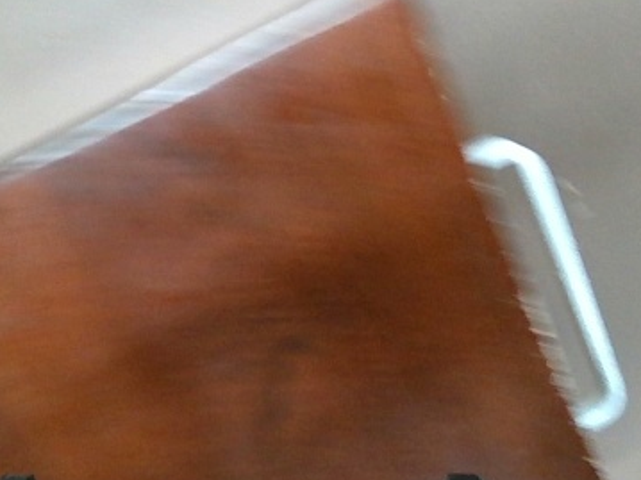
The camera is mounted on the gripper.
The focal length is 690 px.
1. Say the depth of the handle @ (565,282).
roughly 51.4 cm
2. What's the depth of the surface at (247,420) in this frame?
roughly 29.6 cm
3. In terms of distance to the camera, which is greater: the surface at (634,45) or the surface at (233,455)?
the surface at (634,45)
4. How far does the surface at (365,0) lie from the point of view of this shot?
roughly 25.1 cm
5. Work out which of the surface at (299,173) and the surface at (166,40) is closer to the camera.
the surface at (299,173)
